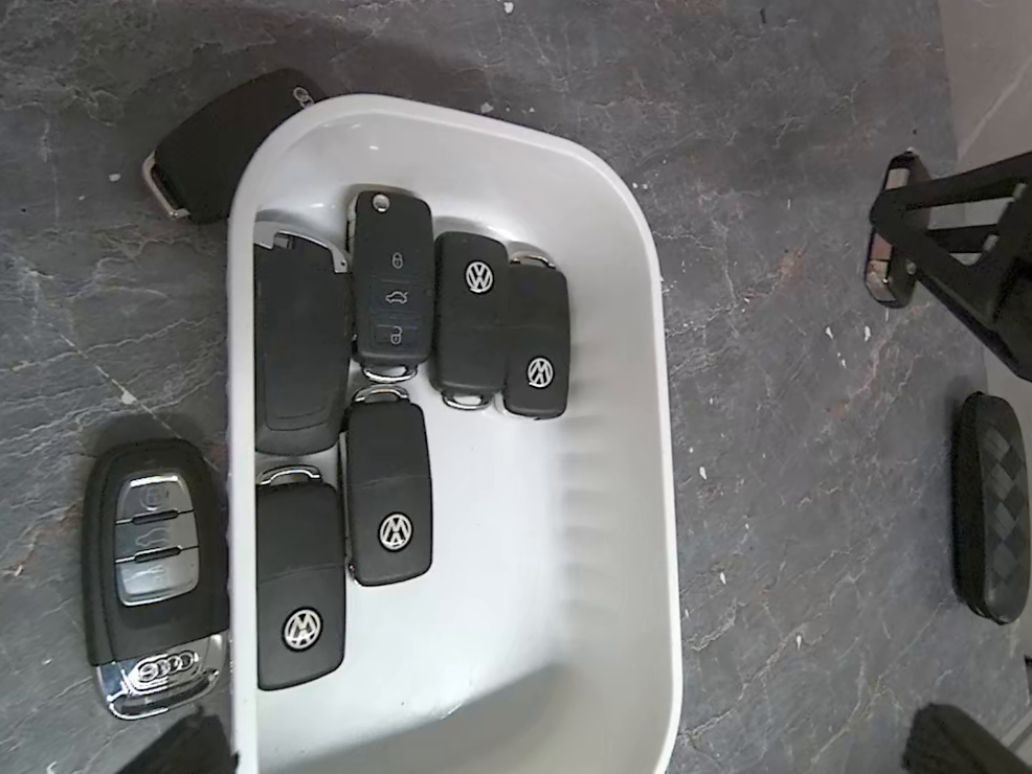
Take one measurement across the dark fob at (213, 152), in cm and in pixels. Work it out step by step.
Actual size ≈ 6.2 cm
Edges: (167, 209), (282, 68)
Size in pixels = √((282 - 167)² + (209 - 68)²) = 182 px
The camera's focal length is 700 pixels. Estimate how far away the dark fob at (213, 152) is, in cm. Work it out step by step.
Distance from the camera = focal length · actual size / size in pixels = 700 · 6.2 / 182 = 23.8 cm
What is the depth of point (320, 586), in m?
0.24
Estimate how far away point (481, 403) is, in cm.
29.7
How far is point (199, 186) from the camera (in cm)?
23.4
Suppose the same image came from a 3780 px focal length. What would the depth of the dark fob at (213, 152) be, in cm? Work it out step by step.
Distance from the camera = focal length · actual size / size in pixels = 3780 · 6.2 / 182 = 128.8 cm
